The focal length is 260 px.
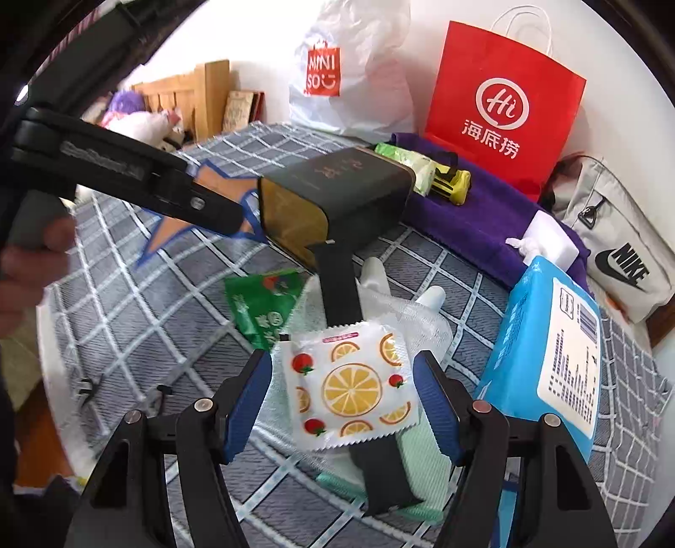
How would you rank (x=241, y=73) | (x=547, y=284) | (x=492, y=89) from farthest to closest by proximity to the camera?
1. (x=241, y=73)
2. (x=492, y=89)
3. (x=547, y=284)

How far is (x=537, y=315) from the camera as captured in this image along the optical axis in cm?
13.1

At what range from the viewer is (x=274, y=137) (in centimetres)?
37.1

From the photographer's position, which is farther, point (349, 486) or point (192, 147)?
point (192, 147)

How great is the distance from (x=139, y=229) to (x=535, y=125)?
526mm

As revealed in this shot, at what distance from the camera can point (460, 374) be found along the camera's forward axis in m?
0.161

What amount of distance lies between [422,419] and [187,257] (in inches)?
8.26

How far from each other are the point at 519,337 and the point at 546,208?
1.181 feet

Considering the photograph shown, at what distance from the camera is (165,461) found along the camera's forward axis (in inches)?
3.81

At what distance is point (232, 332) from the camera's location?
157 millimetres

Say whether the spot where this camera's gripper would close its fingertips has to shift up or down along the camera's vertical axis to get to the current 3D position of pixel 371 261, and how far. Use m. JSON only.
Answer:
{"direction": "up", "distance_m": 0.055}

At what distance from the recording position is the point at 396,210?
230mm

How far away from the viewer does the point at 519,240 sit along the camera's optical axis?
0.261 meters

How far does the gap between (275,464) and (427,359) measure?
0.097 metres

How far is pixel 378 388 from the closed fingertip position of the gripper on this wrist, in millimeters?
23

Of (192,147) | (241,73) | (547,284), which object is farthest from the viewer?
(241,73)

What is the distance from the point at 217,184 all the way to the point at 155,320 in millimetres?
186

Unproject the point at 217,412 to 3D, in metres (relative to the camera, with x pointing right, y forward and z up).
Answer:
(-0.039, 0.067, -0.039)

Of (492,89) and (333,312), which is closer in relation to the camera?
(333,312)

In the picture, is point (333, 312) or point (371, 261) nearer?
point (333, 312)

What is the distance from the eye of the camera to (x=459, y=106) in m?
0.308

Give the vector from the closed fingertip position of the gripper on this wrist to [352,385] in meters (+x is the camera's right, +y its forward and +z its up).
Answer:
(0.003, -0.010, -0.011)

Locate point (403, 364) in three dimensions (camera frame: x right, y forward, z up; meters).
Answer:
(0.030, 0.122, -0.038)

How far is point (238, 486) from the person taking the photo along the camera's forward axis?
101 millimetres

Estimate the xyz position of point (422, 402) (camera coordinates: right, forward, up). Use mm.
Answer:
(32, 95, -47)

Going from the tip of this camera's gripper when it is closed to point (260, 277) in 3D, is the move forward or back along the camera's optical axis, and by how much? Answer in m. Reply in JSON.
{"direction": "forward", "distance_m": 0.052}

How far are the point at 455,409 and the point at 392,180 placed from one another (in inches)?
7.20
